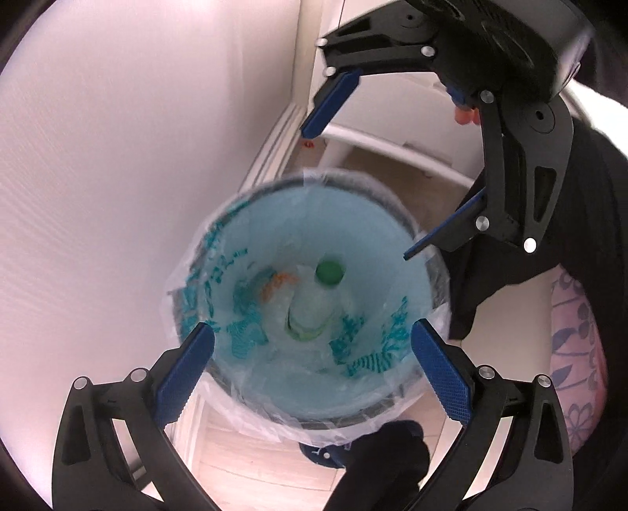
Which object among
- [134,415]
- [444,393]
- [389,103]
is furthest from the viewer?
[389,103]

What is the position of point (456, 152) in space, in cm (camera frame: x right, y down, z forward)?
(22.7, -16.5, 30.0)

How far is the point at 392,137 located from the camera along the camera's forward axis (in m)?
0.321

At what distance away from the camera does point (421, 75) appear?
0.210 m

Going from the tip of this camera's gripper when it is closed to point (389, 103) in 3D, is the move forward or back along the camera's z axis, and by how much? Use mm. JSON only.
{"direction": "forward", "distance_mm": 136}

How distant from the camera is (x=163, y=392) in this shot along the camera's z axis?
0.058m

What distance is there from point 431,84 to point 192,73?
0.281 metres

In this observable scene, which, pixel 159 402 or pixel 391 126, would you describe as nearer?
pixel 159 402

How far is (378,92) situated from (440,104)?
0.086 m

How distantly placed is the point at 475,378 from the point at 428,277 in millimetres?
194

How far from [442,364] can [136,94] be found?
261 mm

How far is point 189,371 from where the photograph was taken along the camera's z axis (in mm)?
78

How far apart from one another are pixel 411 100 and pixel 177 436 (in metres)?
0.632

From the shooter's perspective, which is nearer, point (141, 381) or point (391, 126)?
point (141, 381)

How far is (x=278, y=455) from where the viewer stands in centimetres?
43.4

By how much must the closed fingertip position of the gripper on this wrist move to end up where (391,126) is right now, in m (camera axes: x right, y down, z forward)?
(0.118, -0.229, 0.172)

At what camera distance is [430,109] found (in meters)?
0.251

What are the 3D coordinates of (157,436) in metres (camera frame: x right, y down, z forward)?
(-0.039, 0.045, 0.039)

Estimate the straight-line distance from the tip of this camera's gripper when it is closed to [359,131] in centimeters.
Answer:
31.4

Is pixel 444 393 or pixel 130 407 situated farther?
pixel 444 393

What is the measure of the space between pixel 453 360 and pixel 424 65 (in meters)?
0.159

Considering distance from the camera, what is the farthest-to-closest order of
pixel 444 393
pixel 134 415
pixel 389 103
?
1. pixel 389 103
2. pixel 444 393
3. pixel 134 415

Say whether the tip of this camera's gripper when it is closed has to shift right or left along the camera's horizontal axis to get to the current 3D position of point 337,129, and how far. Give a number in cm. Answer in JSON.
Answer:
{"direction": "right", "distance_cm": 4.0}

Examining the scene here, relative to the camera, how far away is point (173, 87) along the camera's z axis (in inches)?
6.20

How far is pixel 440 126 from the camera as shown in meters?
0.270

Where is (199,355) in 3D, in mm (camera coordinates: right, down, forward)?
(-47, 41, 88)

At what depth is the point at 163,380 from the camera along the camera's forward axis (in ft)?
0.201
